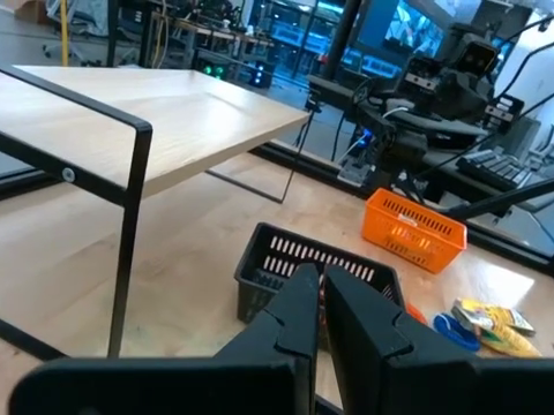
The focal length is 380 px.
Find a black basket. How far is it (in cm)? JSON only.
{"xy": [279, 249], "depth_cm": 40.4}
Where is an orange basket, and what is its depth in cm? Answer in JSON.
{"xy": [405, 228], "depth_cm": 54.4}
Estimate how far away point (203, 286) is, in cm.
36.6
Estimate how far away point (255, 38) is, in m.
3.757
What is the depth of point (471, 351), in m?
0.403
